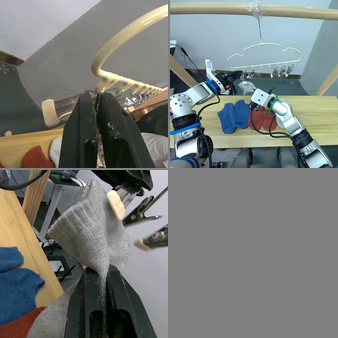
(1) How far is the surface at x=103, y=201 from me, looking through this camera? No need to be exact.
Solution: 4 inches
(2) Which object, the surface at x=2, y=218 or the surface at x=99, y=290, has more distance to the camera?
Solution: the surface at x=2, y=218
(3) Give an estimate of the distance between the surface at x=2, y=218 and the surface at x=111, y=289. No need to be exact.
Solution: 14 inches
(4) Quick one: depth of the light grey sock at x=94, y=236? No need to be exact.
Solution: 3 inches
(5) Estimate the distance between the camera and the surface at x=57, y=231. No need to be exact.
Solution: 3 inches
